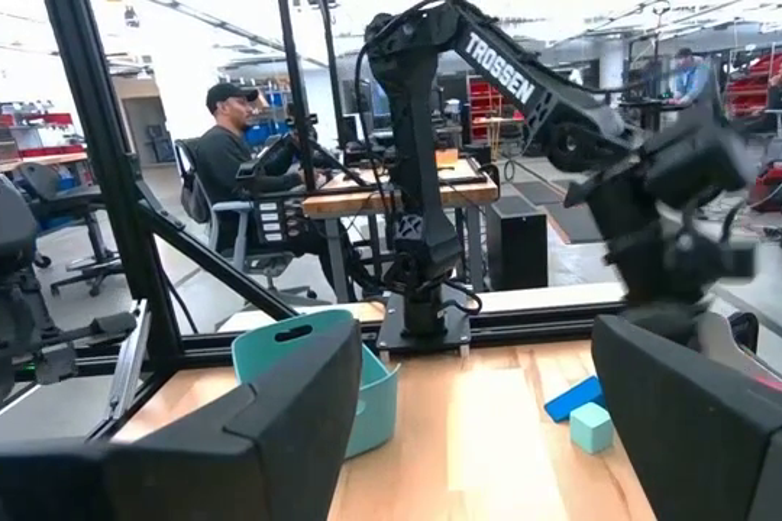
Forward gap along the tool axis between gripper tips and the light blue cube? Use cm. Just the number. 24.5
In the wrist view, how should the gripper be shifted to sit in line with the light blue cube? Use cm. right: 12.6, then down: 23.7
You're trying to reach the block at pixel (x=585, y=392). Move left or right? right
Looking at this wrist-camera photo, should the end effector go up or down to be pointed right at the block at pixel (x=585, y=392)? down
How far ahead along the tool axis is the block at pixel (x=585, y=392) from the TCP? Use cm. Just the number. 31.4
